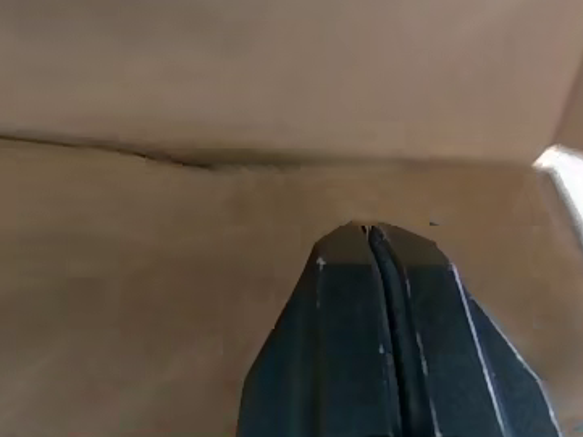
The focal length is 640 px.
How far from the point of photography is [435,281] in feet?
0.241

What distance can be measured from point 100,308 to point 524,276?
0.087 meters

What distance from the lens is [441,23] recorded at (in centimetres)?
14.3

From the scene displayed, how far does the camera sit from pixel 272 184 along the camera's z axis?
14.5cm

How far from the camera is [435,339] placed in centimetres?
6.5

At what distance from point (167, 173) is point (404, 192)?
0.056 metres

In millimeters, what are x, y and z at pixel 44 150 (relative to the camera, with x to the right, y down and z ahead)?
(-51, -14, 133)

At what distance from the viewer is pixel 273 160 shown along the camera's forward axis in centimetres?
14.7

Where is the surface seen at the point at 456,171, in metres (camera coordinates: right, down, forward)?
(0.043, -0.012, 0.162)

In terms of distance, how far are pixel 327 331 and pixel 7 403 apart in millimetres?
59

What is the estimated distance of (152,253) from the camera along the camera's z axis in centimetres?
12.3

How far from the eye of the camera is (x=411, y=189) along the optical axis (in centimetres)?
15.3

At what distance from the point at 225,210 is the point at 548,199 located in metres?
0.088

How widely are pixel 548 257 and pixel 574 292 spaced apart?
0.038ft

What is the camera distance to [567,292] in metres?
0.135

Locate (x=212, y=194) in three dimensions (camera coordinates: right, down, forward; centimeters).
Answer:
(-1.7, -0.5, 14.0)

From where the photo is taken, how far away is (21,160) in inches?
5.16
